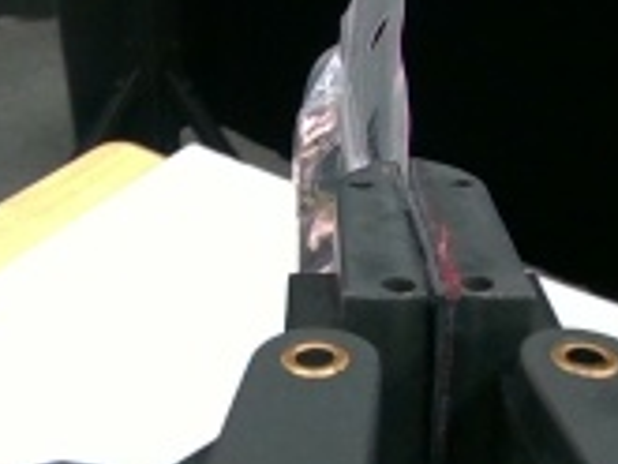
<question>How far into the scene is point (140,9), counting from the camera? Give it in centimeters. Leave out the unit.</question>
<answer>143.7</answer>
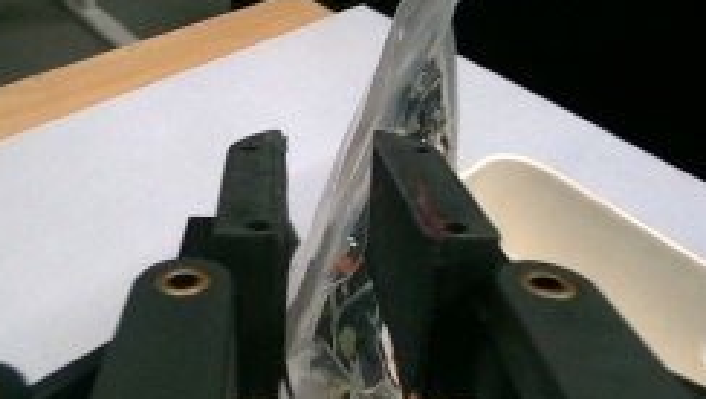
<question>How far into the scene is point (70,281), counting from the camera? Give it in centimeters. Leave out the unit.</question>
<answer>32.8</answer>
